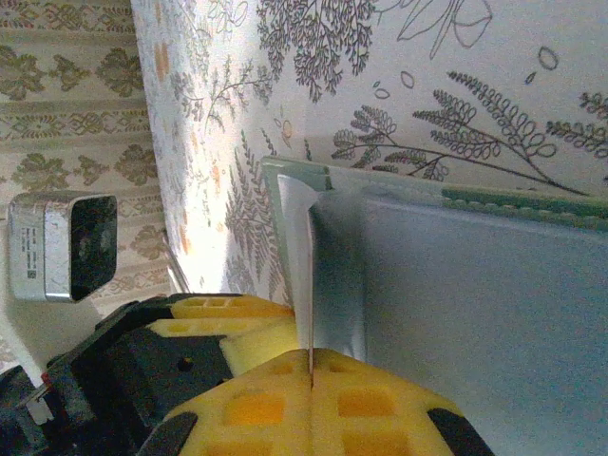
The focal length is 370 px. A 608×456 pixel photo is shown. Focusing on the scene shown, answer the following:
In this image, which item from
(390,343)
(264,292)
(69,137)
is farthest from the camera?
(69,137)

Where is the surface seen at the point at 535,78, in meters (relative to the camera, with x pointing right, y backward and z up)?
(0.042, -0.067, 0.027)

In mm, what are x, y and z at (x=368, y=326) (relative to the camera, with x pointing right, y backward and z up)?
(20, -120, -32)

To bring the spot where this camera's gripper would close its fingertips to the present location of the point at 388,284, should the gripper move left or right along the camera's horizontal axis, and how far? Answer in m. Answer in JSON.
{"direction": "right", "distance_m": 0.022}

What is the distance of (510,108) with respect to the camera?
2.85 inches

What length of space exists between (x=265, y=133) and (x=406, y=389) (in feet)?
0.455

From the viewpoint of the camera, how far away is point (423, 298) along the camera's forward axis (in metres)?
0.097

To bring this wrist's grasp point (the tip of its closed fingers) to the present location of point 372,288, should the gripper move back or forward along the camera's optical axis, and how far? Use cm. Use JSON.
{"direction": "forward", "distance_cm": 2.0}

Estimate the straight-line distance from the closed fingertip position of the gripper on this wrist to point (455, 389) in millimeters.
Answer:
38

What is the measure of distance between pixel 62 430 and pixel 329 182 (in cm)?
13.1

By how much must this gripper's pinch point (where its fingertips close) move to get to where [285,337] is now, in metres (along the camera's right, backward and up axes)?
(-0.011, -0.071, -0.013)

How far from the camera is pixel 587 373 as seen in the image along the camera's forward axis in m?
0.067

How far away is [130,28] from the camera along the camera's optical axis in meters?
0.543

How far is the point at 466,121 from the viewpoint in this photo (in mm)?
81

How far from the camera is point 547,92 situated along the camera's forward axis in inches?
2.59

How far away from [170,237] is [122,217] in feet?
0.390

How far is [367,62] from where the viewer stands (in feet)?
0.347

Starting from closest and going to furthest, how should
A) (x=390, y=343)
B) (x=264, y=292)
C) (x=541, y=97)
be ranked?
(x=541, y=97) < (x=390, y=343) < (x=264, y=292)

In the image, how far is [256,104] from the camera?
0.181 m

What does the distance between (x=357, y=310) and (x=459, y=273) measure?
4.4cm

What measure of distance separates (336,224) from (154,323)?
9.6cm

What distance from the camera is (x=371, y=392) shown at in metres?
0.071

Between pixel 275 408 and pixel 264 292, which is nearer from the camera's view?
pixel 275 408

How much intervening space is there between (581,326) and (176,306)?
0.166 metres

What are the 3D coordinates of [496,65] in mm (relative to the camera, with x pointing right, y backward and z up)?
(38, -73, 32)

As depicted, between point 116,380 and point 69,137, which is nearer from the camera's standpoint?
point 116,380
